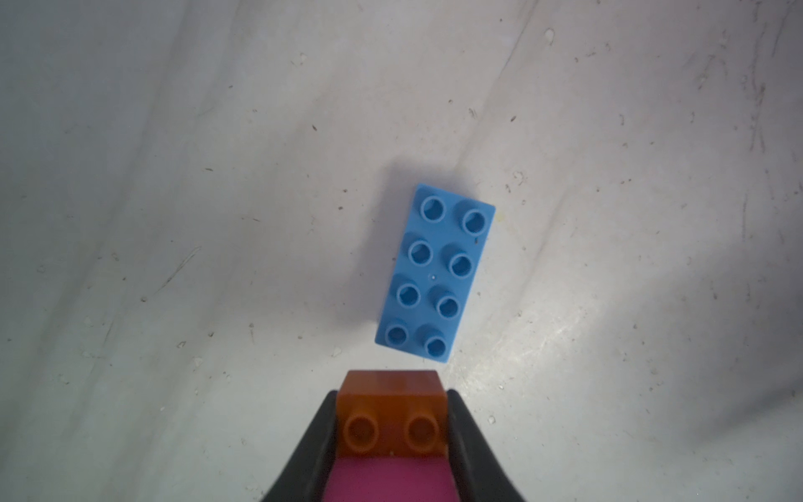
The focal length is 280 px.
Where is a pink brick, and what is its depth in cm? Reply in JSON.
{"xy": [390, 479], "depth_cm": 7.1}
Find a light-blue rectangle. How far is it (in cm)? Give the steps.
Location: (435, 272)
Endpoints: (411, 353), (457, 194)
Size in pixels = √((457 - 411)² + (353 - 194)²) = 166 px
Physical size ≈ 6.2 cm
Depth = focal length · physical size / size in pixels = 280 · 6.2 / 166 = 10.5 cm
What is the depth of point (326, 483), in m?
0.069
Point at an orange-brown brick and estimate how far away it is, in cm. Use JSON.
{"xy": [390, 413], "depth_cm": 7.8}
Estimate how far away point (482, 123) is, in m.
0.121
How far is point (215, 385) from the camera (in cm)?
14.1
